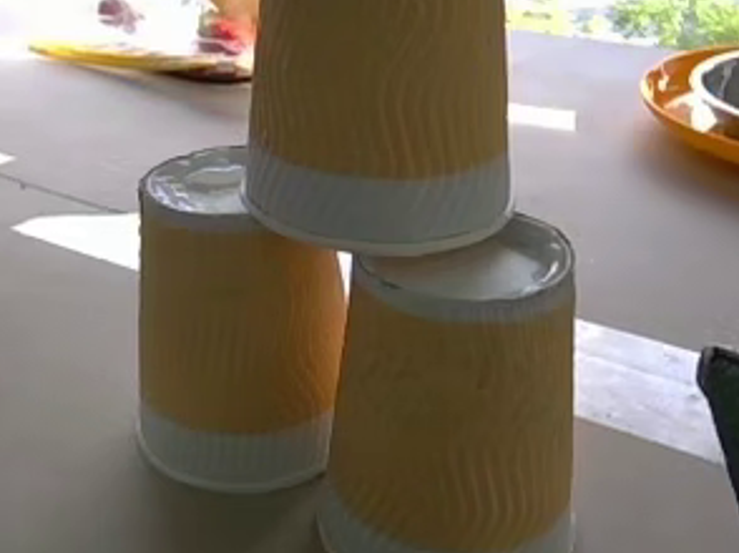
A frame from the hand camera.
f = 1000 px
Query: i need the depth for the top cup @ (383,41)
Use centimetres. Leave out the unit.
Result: 21.3
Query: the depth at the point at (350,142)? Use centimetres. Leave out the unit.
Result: 22.1
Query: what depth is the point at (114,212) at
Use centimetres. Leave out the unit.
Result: 46.1
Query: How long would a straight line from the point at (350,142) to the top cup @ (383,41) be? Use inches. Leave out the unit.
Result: 0.9
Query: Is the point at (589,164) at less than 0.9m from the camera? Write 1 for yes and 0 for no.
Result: 1
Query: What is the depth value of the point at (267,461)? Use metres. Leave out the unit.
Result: 0.289
